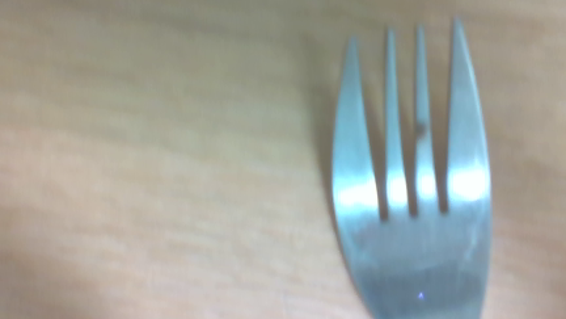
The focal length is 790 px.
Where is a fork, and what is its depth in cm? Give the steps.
Position in the image: (415, 263)
Endpoints: (337, 226), (491, 220)
Size in pixels = √((491 − 337)² + (226 − 220)²) = 154 px
Actual size ≈ 2.7 cm
Depth = focal length × actual size ÷ size in pixels = 790 × 2.7 ÷ 154 = 13.9 cm
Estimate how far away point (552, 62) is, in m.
0.145
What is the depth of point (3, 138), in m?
0.148
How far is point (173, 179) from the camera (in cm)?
14.8
